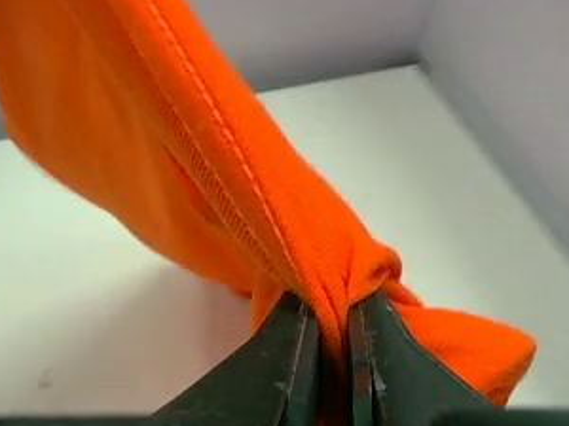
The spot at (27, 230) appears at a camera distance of 0.72 m.
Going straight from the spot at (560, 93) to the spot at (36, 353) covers 0.61 m.
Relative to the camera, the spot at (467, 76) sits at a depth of 0.97 m.
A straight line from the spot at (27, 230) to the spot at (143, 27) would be 0.61 m long.
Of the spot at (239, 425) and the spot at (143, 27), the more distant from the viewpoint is the spot at (143, 27).
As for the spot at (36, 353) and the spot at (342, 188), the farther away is the spot at (342, 188).
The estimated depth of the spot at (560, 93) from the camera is 0.83 m.
